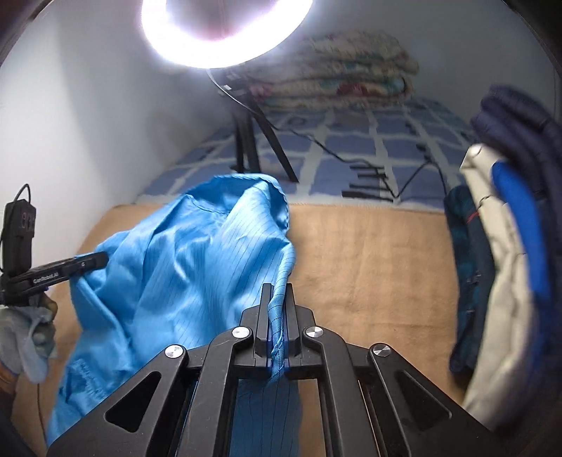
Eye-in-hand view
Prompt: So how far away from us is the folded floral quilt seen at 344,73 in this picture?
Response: That's 654 millimeters.

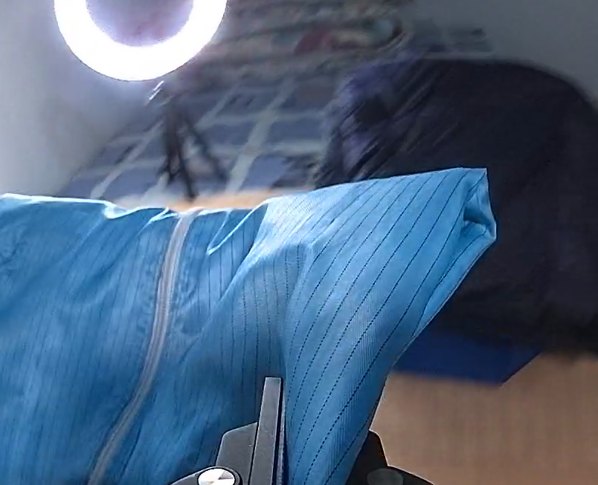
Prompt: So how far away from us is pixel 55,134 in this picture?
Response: That's 973 millimeters.

